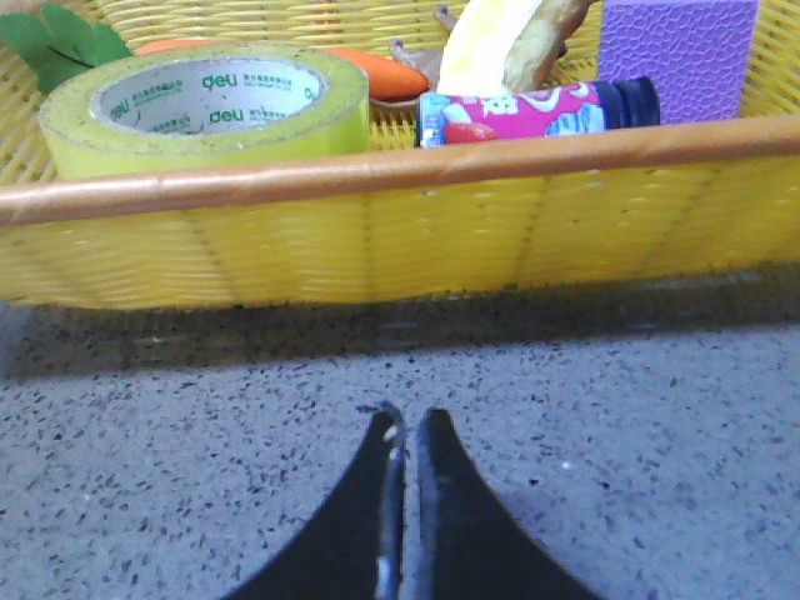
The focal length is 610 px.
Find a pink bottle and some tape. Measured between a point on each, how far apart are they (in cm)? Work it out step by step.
Pink bottle: pixel (538, 111), depth ≈ 20.7 cm
Tape: pixel (206, 111), depth ≈ 26.2 cm
Difference across the image ≈ 13.0 cm
Depth difference = 26.2 − 20.7 = 5.5 cm
Total distance = √(difference across the image² + depth difference²) = √(13.0² + 5.5²) = 14.1 cm
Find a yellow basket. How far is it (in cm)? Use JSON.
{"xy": [374, 236], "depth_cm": 16.3}
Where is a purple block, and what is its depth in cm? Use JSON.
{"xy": [675, 56], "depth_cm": 26.3}
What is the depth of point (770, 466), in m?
0.158
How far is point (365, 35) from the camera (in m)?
0.374
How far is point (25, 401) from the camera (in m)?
0.181
